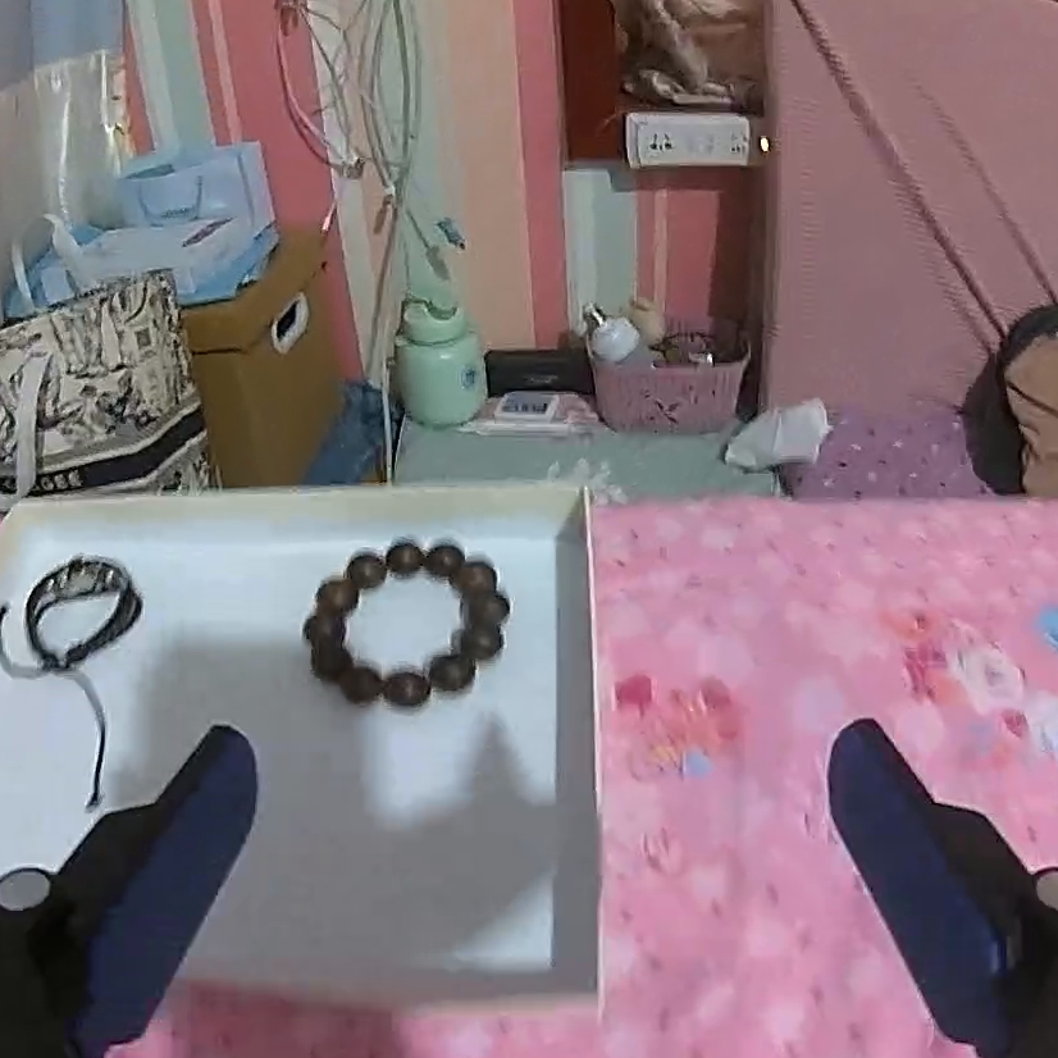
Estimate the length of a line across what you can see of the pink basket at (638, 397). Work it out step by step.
True size ~ 17.4 cm
Edge pixels: (596, 400), (738, 391)
Size in the image = sqrt((738 - 596)**2 + (400 - 391)**2) = 142 px
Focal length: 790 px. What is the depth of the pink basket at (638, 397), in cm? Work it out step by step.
Depth = focal length * true size / size in the image = 790 * 17.4 / 142 = 96.8 cm
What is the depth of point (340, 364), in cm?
105.1
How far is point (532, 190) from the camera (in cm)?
91.1
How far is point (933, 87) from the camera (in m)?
0.704
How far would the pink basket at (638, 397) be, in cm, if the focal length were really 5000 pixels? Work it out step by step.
Depth = focal length * true size / size in the image = 5000 * 17.4 / 142 = 612.7 cm
